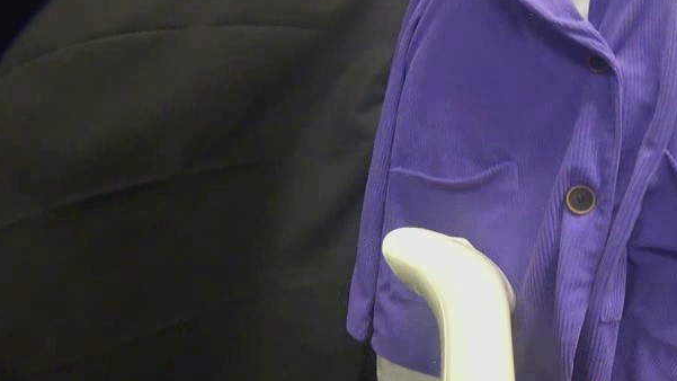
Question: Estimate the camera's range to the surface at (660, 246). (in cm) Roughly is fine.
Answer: 17 cm.

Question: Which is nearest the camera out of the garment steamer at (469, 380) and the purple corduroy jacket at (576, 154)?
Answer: The garment steamer.

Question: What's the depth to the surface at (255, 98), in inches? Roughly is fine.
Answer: 32 in.

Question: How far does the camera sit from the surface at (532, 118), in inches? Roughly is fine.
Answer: 10 in.

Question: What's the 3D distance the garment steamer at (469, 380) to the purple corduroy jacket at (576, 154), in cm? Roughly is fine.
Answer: 20 cm.

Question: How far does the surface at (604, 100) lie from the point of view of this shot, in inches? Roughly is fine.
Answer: 8 in.

